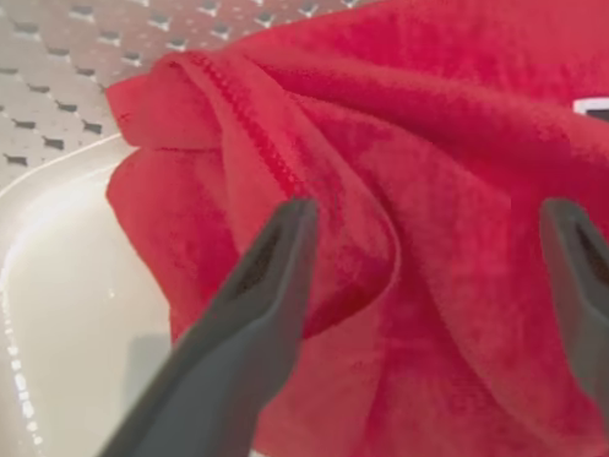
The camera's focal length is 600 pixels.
(1) Which one is less deep in the scene, the spot at pixel [48, 80] or the spot at pixel [384, 102]?
Options: the spot at pixel [48, 80] | the spot at pixel [384, 102]
Solution: the spot at pixel [384, 102]
(2) Give me the depth of the spot at pixel [87, 21].
Options: 5.7 inches | 10.3 inches
Solution: 5.7 inches
(3) Find the depth of the spot at pixel [363, 389].
Options: 3.1 inches | 5.9 inches | 11.2 inches
Solution: 5.9 inches
(4) How far away from the viewer does the spot at pixel [371, 265] sit?
Options: 5.3 inches | 1.5 inches | 2.8 inches
Solution: 5.3 inches
(5) How long would a straight line from the spot at pixel [87, 21] to the spot at pixel [384, 102] be?
Options: 1.2 inches | 2.7 inches | 1.8 inches | 0.8 inches
Solution: 2.7 inches
(6) Range to the spot at pixel [320, 156]?
Options: 5.5 inches | 3.1 inches
Solution: 5.5 inches
(7) quick q: the spot at pixel [438, 90] under 2 inches from the cam?
Options: No | Yes
Solution: No
(8) How far is the spot at pixel [48, 80] away from the spot at pixel [438, 90]?
Options: 3.9 inches | 17.3 inches | 8.2 inches | 36.5 inches
Solution: 3.9 inches
